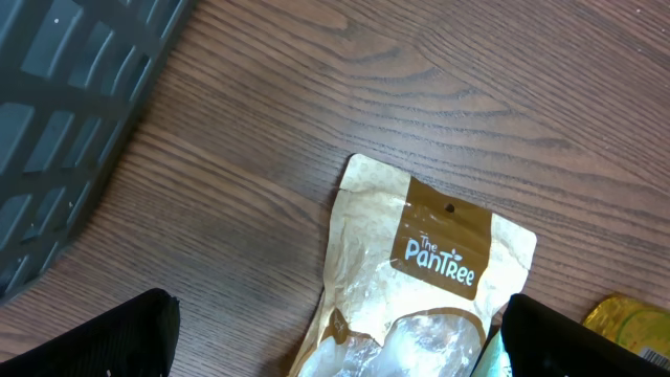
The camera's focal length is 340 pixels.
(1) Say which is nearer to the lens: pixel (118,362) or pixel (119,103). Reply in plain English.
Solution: Pretty sure it's pixel (118,362).
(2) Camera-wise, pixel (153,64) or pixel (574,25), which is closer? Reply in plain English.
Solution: Closer: pixel (153,64)
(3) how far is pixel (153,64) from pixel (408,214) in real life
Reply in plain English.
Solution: Looks like 0.182 m.
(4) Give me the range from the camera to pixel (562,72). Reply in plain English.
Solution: Somewhere near 0.245 m.
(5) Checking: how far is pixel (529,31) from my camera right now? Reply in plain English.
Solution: The depth is 0.241 m.
